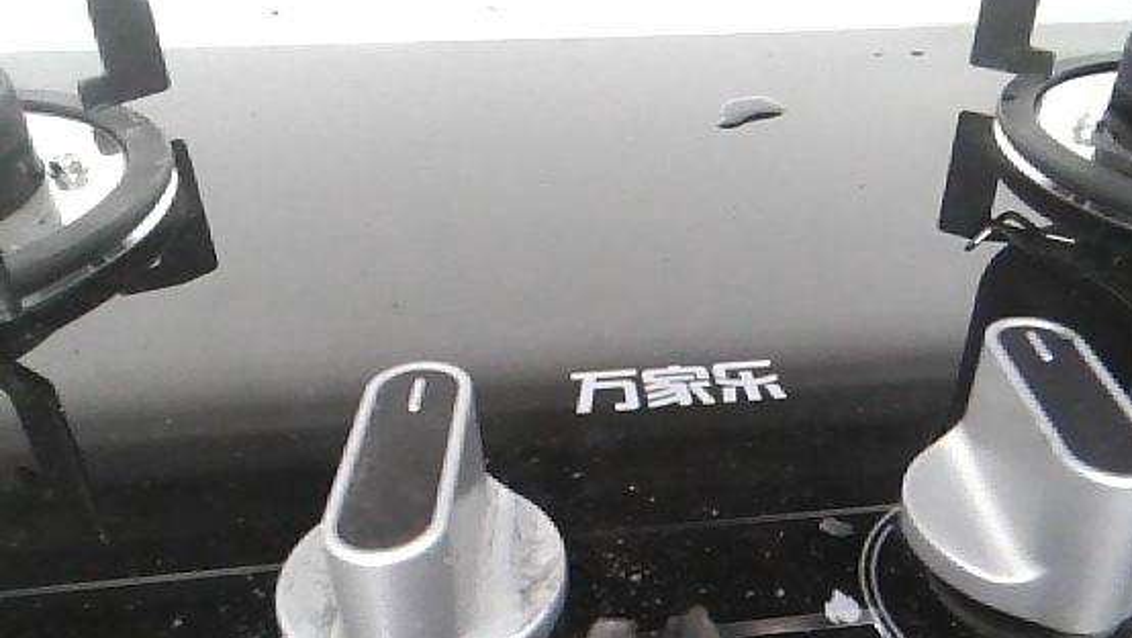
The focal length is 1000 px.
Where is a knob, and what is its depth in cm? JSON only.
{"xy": [419, 591], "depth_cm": 12.9}
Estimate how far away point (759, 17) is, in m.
0.55
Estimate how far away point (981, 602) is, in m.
0.16
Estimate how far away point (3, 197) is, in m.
0.29
